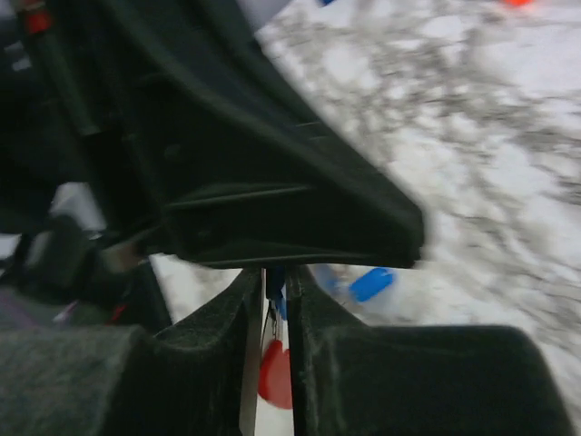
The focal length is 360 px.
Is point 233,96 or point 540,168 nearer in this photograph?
point 233,96

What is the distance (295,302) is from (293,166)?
0.124ft

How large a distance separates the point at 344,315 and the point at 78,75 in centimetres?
9.7

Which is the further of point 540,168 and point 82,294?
point 82,294

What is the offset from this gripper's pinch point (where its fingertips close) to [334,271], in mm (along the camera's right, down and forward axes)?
(47, 31, 194)

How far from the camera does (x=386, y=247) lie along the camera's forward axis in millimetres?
98

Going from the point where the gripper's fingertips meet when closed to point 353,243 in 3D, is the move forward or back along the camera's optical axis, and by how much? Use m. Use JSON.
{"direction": "back", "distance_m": 0.047}

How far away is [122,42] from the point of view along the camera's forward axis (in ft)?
0.33

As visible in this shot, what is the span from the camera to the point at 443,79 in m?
0.38

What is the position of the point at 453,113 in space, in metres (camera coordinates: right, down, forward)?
(0.163, -0.108, 0.359)

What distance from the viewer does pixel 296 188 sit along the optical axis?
0.336 feet

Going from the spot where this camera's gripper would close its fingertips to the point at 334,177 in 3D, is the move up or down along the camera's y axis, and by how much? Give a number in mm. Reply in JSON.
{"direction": "up", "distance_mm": 29}

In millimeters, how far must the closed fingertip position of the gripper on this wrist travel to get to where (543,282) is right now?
230

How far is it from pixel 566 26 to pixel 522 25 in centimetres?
3.8

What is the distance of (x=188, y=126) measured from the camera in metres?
0.11

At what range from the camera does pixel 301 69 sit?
1.600 feet

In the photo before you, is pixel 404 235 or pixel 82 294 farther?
pixel 82 294

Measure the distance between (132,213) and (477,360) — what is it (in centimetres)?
12.0

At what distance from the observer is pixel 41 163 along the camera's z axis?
6.61 inches

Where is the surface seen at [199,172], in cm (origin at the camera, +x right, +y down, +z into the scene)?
(-3.1, -1.6, 11.9)

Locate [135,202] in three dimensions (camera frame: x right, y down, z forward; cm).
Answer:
(-5.6, -0.6, 12.7)

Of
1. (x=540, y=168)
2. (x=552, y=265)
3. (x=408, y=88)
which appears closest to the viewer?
(x=552, y=265)

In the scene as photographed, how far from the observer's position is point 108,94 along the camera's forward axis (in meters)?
0.10

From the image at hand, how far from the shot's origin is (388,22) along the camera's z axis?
1.491 ft

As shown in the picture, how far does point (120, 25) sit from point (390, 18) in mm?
449

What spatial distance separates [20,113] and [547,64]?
1.372 ft

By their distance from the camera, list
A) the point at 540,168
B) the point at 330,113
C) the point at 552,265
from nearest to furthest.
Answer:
the point at 552,265 < the point at 540,168 < the point at 330,113
